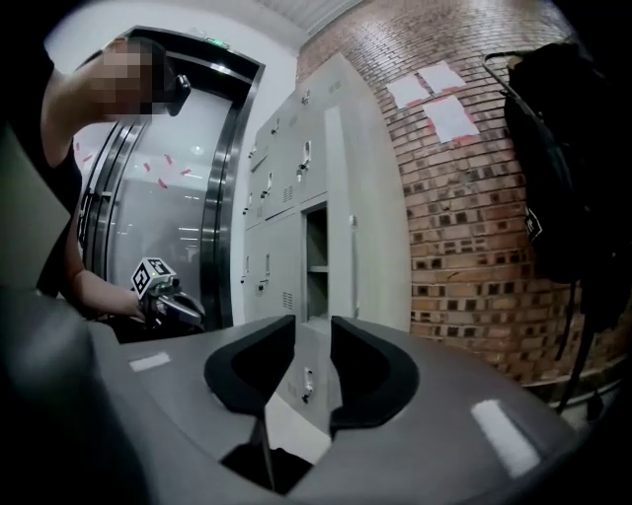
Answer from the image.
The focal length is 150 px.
- the spot at 353,192 camera depth: 409 mm
- measured depth of the spot at 273,264: 680 mm
- distance camera to the spot at 238,232: 948 mm
- closer to viewer the spot at 358,232 vs the spot at 308,297: The spot at 358,232
- depth order the spot at 233,270 vs the spot at 415,238 - farther: The spot at 233,270
